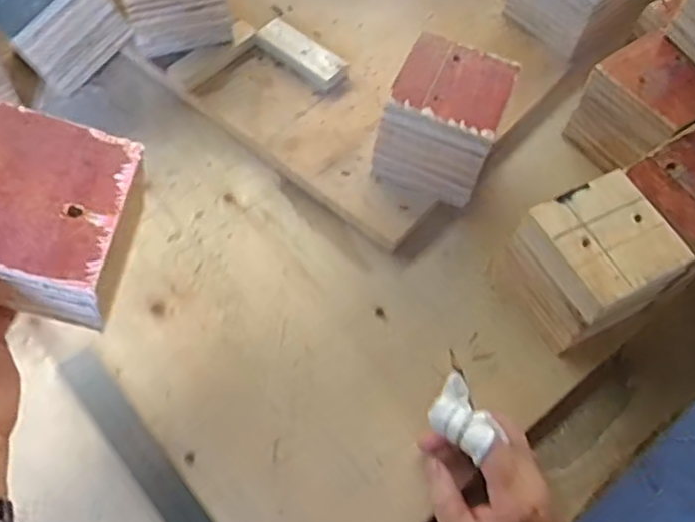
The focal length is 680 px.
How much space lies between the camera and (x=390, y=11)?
729 millimetres

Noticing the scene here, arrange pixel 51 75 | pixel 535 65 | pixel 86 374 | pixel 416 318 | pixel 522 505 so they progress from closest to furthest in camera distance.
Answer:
pixel 522 505 < pixel 86 374 < pixel 416 318 < pixel 51 75 < pixel 535 65

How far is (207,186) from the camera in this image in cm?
61.6

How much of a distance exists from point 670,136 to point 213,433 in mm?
458

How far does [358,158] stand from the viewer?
0.624 metres

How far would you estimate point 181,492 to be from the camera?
0.483m

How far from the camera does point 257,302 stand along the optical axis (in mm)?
563

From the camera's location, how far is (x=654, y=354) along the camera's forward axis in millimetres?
597

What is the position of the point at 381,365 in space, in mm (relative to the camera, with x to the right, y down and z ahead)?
(27, 84, 545)

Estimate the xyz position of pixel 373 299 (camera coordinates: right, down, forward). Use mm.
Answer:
(21, 32, 574)

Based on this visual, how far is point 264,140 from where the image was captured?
24.46 inches

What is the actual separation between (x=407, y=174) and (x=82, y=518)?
368 millimetres

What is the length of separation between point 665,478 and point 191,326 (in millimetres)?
1090

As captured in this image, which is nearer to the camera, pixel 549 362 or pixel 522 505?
pixel 522 505

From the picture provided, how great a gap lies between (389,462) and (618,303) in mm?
203

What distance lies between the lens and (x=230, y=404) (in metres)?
0.517

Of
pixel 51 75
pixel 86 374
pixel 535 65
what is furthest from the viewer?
pixel 535 65

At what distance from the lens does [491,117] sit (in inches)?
21.59

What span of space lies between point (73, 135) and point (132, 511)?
268 mm

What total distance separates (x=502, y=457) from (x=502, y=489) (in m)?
0.021

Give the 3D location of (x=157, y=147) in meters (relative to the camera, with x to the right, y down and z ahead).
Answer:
(-0.178, -0.106, 0.636)

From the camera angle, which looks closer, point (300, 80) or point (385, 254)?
point (385, 254)

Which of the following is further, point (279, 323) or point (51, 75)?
point (51, 75)
